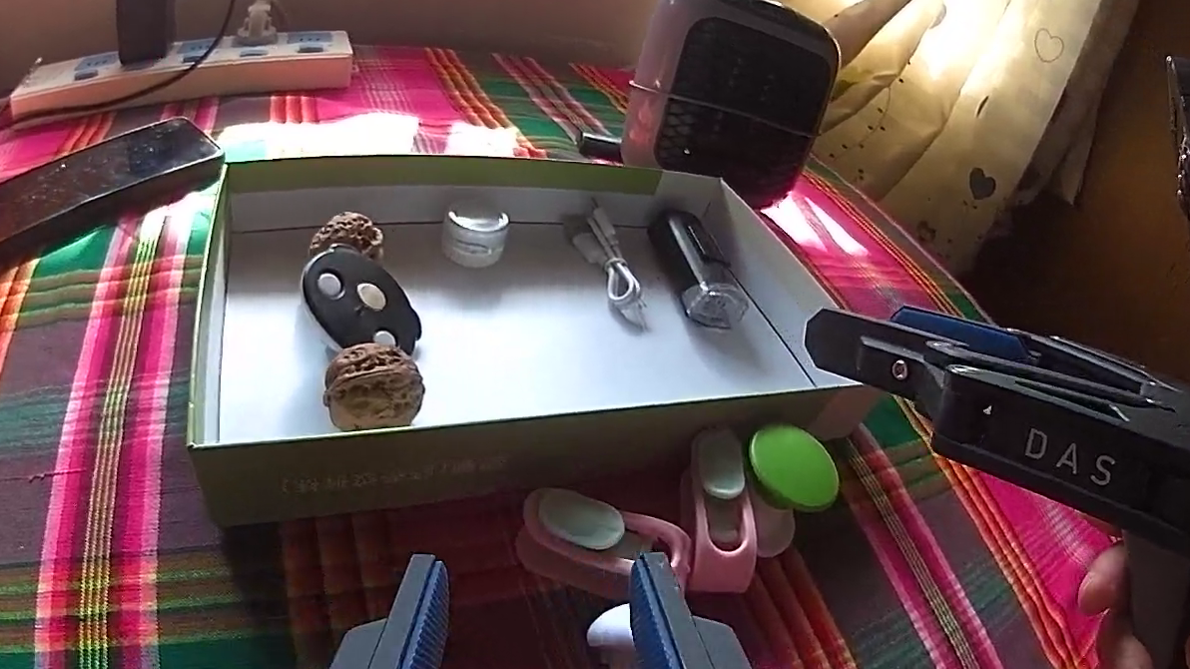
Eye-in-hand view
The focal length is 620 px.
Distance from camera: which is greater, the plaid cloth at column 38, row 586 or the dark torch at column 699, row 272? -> the dark torch
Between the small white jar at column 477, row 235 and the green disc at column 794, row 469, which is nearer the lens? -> the green disc
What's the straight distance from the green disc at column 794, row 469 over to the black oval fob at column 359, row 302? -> around 5.7 in
